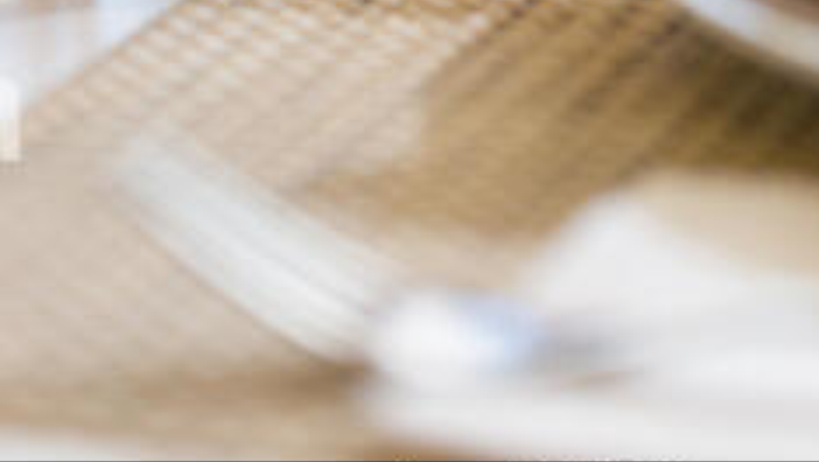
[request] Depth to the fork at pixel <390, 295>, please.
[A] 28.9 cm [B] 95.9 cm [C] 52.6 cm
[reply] C
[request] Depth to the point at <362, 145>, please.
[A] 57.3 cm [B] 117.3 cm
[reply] A
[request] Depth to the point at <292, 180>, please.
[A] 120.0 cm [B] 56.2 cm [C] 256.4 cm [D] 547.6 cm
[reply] B
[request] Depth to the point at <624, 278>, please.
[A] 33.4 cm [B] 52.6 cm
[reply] B
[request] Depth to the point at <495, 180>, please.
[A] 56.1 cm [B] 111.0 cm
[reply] A
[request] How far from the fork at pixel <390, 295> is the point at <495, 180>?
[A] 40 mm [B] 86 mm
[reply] A
